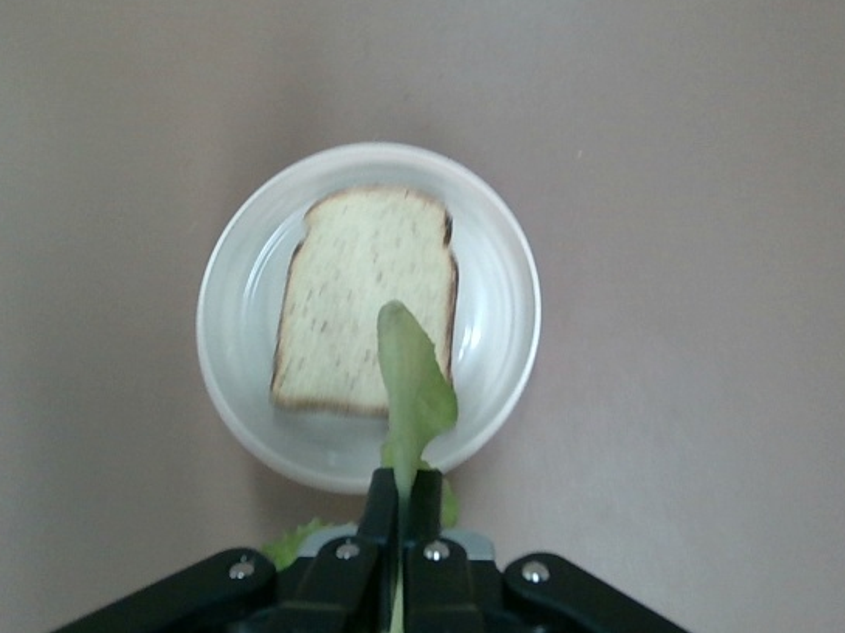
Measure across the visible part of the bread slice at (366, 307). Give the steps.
Actual span ~ 13.5 cm
Edge pixels: (358, 413), (376, 186)
Apparent span = sqrt((376 - 358)**2 + (413 - 186)**2) = 228 px
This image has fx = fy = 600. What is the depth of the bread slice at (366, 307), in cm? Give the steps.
Distance = focal length * actual span / apparent span = 600 * 13.5 / 228 = 35.5 cm
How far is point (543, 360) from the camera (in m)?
0.356
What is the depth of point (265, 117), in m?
0.400
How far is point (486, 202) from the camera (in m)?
0.354
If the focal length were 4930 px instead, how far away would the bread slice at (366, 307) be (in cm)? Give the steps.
Distance = focal length * actual span / apparent span = 4930 * 13.5 / 228 = 291.9 cm
